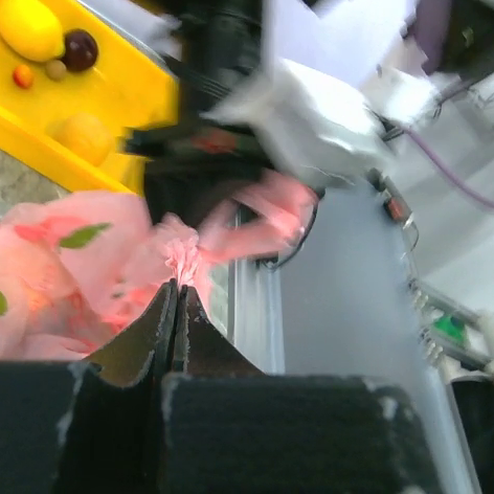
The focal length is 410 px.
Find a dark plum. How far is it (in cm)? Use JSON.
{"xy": [80, 49], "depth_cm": 52.8}
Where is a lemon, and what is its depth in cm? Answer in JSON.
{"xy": [31, 24], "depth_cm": 47.6}
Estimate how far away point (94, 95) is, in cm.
56.3
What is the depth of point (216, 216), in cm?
24.4
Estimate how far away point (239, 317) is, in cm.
55.0
